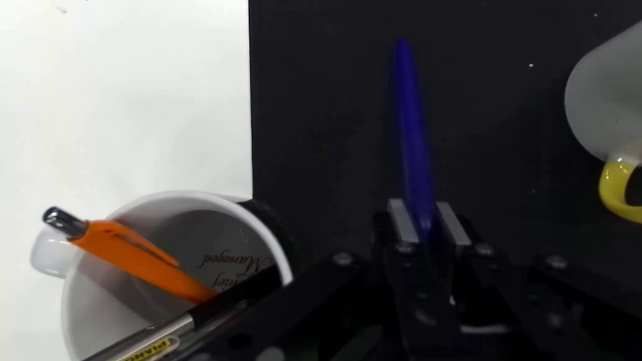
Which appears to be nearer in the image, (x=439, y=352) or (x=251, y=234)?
(x=439, y=352)

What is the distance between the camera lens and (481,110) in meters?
0.264

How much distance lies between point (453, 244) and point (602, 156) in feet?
0.597

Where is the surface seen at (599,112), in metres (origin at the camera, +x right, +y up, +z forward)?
(0.157, 0.039, 0.234)

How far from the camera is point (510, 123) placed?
0.263 m

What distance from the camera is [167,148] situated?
26.7cm

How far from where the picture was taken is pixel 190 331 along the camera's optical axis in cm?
18.4

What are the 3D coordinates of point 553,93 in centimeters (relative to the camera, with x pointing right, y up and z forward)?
(14.8, 5.6, 26.4)

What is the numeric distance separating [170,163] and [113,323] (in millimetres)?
110

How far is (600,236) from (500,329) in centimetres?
21.1

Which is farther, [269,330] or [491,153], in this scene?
[491,153]

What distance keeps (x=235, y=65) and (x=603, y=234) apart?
0.253 meters

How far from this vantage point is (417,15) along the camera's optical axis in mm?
270

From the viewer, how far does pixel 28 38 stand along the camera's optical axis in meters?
0.274

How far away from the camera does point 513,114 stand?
26.4 centimetres

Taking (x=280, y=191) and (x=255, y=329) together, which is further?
(x=280, y=191)

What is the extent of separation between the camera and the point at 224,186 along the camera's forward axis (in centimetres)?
26.4
